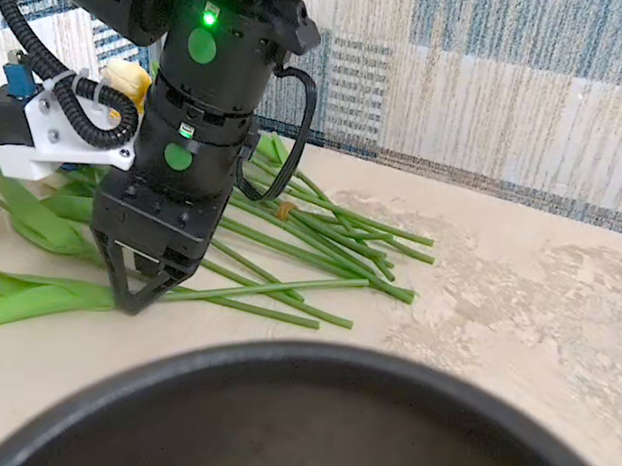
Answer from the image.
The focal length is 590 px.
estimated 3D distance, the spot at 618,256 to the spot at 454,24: 25.1 cm.
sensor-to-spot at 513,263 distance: 48.8 cm.
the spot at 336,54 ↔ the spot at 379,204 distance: 19.1 cm.
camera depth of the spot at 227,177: 33.2 cm.
